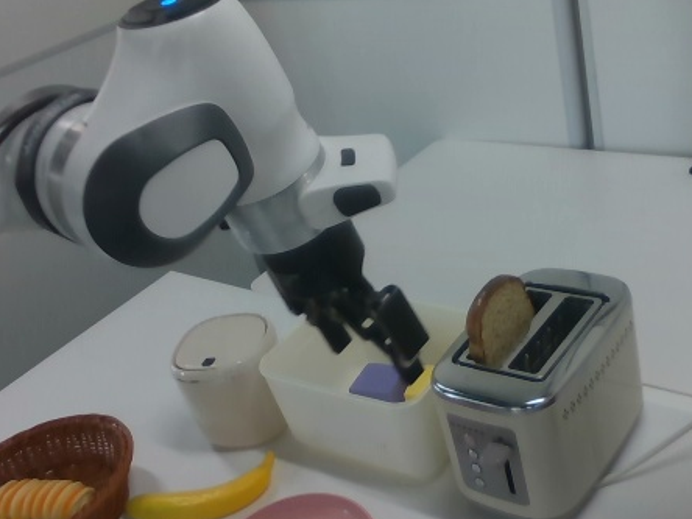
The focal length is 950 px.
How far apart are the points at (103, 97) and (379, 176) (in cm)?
18.7
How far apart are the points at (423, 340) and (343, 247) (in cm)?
9.9
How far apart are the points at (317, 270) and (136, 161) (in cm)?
17.8
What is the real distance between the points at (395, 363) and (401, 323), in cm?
5.3
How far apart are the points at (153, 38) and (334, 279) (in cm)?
22.0
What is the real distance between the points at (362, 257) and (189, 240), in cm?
16.6
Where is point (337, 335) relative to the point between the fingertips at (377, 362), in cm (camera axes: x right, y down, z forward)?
-3.6, -2.3, 1.8
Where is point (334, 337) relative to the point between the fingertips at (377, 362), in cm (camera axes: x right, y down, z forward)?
-3.9, -2.1, 1.6
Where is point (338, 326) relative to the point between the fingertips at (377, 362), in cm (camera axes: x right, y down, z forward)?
-3.5, -3.1, 1.7
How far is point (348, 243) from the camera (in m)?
0.708
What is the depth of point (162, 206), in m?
0.572
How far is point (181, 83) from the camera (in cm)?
57.7
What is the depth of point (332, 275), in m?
0.706
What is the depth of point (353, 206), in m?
0.667
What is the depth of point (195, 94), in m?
0.583
